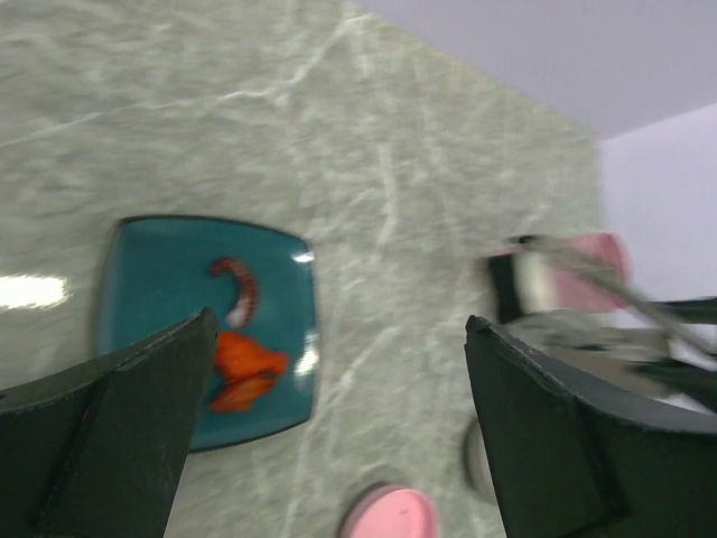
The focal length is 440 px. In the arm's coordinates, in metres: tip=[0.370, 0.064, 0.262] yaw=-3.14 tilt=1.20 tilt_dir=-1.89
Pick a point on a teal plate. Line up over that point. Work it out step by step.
Teal plate: at (155, 283)
Spot straight below the gripper: (152, 342)
Offset right in the image: about -0.007 m
Offset up in the image: about 0.044 m
Image right, in the arm's axes = (cos(yaw), sin(yaw)) = (cos(-3.14), sin(-3.14)) = (-1.000, -0.002)
Image up, in the arm's axes = (-sin(yaw), cos(yaw)) = (0.002, -1.000)
Move = offset right * image right + offset up * image up = -0.007 * (-1.000, -0.002) + 0.044 * (0.002, -1.000) = (0.007, -0.044) m
Target = tip + move = (0.370, 0.064) + (0.007, -0.044) = (0.377, 0.020) m
Distance to move = sqrt(0.007^2 + (-0.044)^2) = 0.045 m
Lined up before the move (within 0.02 m)? 0.045 >= 0.02, so no
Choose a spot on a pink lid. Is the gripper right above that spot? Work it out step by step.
Pink lid: at (394, 510)
Spot straight below the gripper: (152, 342)
Offset right in the image: about 0.256 m
Offset up in the image: about -0.166 m
Image right, in the arm's axes = (cos(yaw), sin(yaw)) = (cos(-3.14), sin(-3.14)) = (-1.000, -0.002)
Image up, in the arm's axes = (-sin(yaw), cos(yaw)) = (0.002, -1.000)
Move = offset right * image right + offset up * image up = 0.256 * (-1.000, -0.002) + (-0.166) * (0.002, -1.000) = (-0.256, 0.165) m
Target = tip + move = (0.370, 0.064) + (-0.256, 0.165) = (0.114, 0.229) m
Distance to move = sqrt((-0.256)^2 + 0.165^2) = 0.305 m
Lined up (within 0.02 m)? 0.305 >= 0.02, so no
